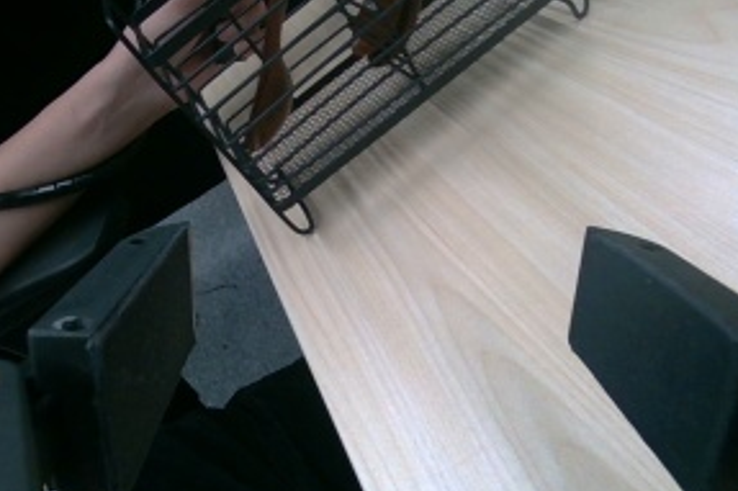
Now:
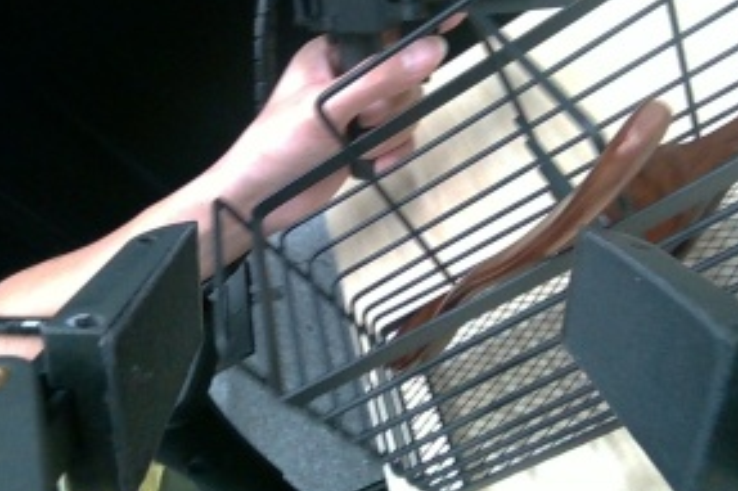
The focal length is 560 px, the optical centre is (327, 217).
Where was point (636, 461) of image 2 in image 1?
[413, 168]
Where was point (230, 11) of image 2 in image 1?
hidden
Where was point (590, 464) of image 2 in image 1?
[387, 181]
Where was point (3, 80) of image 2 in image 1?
out of view
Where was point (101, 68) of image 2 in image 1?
out of view
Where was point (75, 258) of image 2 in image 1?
out of view
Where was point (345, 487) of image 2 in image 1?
hidden
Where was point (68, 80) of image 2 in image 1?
out of view
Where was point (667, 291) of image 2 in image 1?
on the gripper
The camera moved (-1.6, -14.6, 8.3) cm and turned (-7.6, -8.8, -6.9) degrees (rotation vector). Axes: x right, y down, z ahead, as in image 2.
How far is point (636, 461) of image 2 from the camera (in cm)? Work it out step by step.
Same point in image 1: (413, 168)
Lens distortion: small
Without the rotation = (413, 168) rotated by (7.6, 8.8, 6.9) degrees = (517, 105)
Shift in y = 105 - 461 = -356 px
Pixels from centre = 105 - 217 = -112 px
Depth = (focal length × move down - pixels from centre × move ahead) / shift = (560 × (-14.6) - (-112) × 8.3) / (-356) = (-8176 - (-929.6)) / (-356) = -7246.4 / (-356) = 20.4 cm
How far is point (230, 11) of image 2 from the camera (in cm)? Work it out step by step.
Same point in image 1: hidden, so can't triangulate
Depth by eye ≈ 100.9 cm
